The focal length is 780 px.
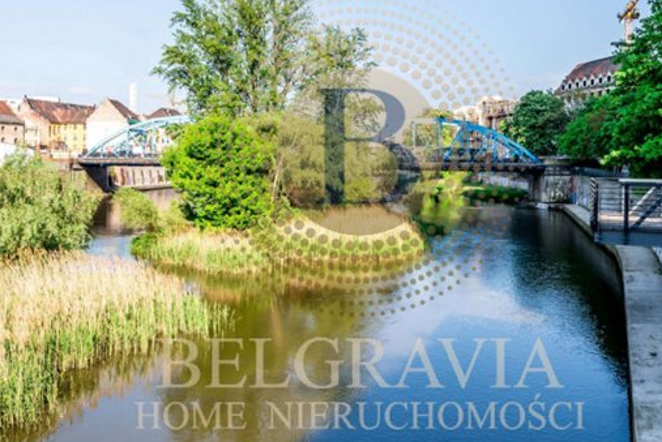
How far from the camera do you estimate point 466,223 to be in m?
52.3

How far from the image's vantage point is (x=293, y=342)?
23299 millimetres

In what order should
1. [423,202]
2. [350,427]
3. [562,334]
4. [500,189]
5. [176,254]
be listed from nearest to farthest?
[350,427] < [562,334] < [176,254] < [423,202] < [500,189]

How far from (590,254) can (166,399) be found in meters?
27.3

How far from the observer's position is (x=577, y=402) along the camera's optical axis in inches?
712

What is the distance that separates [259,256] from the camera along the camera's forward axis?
3729cm

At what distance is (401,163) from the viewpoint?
45196mm

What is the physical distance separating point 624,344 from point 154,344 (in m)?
13.9

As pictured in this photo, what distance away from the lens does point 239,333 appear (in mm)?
24269

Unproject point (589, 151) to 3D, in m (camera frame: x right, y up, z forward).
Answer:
(21.58, 5.77, 63.82)

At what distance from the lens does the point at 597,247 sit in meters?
42.8

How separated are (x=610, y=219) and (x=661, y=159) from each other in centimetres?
1005

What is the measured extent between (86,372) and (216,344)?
3.88m

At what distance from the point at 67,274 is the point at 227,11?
28.0 metres

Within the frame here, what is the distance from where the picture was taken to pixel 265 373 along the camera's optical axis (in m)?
20.5

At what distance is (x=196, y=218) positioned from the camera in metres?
40.3

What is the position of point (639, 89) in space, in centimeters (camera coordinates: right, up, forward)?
(932, 398, 2305)

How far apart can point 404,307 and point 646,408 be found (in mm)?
12930

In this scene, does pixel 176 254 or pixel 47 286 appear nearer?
pixel 47 286

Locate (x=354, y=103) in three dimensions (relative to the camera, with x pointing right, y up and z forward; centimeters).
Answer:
(128, 616, 4053)

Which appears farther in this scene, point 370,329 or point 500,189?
point 500,189

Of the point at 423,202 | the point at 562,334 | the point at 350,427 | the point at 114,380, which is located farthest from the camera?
the point at 423,202

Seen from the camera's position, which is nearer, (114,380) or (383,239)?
(114,380)
